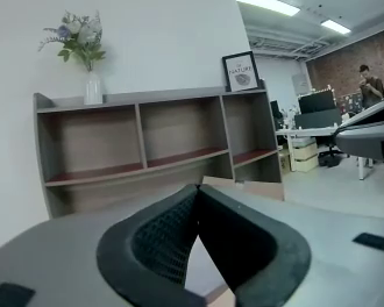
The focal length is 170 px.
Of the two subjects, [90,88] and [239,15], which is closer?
[90,88]

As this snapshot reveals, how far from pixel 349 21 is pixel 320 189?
4293 mm

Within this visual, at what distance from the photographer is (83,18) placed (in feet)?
1.406

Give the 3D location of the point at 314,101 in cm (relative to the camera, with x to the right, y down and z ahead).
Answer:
(201.0, -73.5, 241.8)

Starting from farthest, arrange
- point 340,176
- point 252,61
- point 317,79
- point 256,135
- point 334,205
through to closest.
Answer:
point 317,79 > point 340,176 > point 334,205 > point 256,135 > point 252,61

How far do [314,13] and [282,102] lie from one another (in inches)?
95.43

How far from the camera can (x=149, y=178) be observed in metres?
0.695

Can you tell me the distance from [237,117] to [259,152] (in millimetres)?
198

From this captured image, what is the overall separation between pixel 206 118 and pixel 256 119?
26.7 cm

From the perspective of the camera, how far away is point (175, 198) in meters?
0.098

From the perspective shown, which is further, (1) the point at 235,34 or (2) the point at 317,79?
(2) the point at 317,79

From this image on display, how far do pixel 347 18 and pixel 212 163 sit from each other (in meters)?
5.019

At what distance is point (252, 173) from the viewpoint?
2.907 feet

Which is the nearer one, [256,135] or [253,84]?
[253,84]

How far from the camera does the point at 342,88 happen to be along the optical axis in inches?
157.16

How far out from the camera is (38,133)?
1.428ft

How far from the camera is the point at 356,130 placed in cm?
14.2

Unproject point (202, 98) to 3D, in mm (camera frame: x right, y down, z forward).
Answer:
(42, -205, 634)

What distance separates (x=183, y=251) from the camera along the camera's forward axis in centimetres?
10.7

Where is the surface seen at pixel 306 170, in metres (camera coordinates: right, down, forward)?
(2.067, 0.405, 2.960)

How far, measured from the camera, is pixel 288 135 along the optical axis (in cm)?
308.6

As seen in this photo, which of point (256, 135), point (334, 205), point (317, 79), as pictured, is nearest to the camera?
point (256, 135)

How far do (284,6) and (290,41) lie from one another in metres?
2.266
